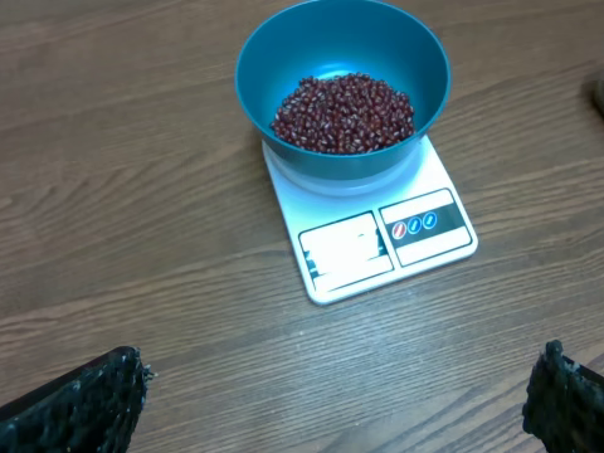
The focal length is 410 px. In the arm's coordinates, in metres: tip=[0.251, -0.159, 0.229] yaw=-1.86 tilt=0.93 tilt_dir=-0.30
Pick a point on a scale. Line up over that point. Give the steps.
Scale: at (375, 239)
Where the gripper would land: (334, 415)
Gap right in the picture ≈ 0.032 m
Gap up in the picture ≈ 0.136 m
Picture right, in the arm's axes = (cos(yaw), sin(yaw)) = (cos(-1.86), sin(-1.86)) = (-0.285, -0.958)
Picture up, in the arm's axes = (-sin(yaw), cos(yaw)) = (0.958, -0.285)
Move = gap right × picture right + gap up × picture up = 0.032 × (-0.285, -0.958) + 0.136 × (0.958, -0.285) = (0.121, -0.069) m
Goal = tip + move = (0.251, -0.159) + (0.121, -0.069) = (0.372, -0.228) m
Distance to move = √(0.121² + (-0.069)²) = 0.139 m
Lined up before moving (within 0.02 m)? 0.139 ≥ 0.02, so no
